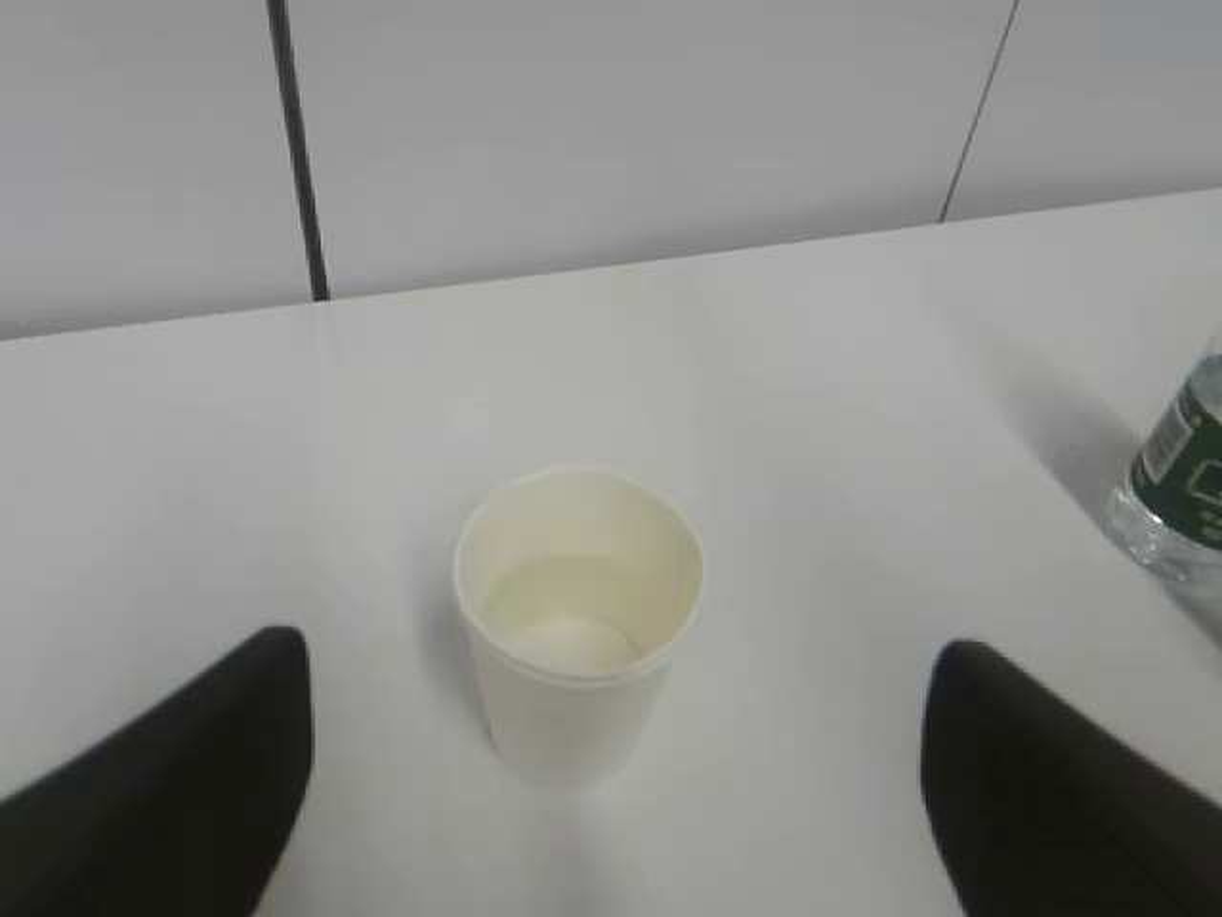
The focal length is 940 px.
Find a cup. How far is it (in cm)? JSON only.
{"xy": [579, 568], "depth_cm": 30.5}
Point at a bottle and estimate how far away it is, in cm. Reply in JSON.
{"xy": [1165, 507], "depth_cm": 36.3}
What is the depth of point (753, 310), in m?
0.487
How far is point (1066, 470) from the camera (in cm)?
41.3
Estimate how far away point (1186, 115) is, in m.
0.591
